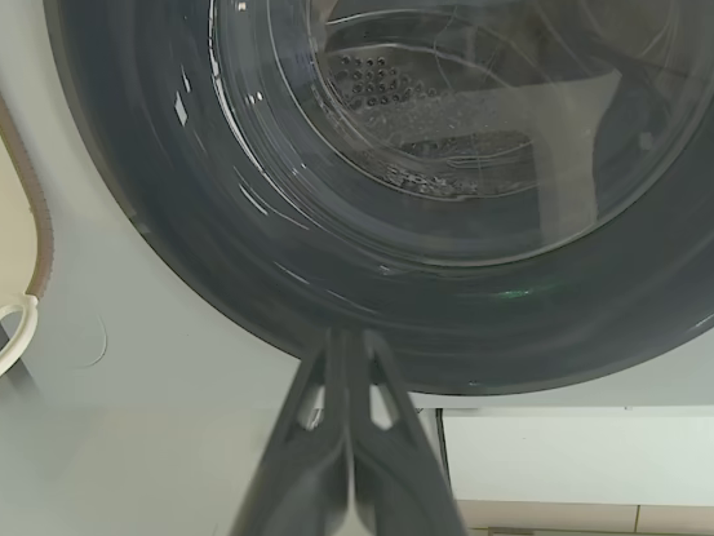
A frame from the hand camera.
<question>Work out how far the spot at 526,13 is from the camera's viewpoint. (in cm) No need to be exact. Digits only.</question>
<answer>40</answer>
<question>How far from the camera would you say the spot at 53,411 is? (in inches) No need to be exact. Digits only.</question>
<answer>24</answer>
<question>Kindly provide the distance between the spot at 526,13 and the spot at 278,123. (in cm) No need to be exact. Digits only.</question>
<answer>18</answer>
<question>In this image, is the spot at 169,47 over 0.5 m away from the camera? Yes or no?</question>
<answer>no</answer>
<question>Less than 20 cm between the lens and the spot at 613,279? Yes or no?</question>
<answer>no</answer>
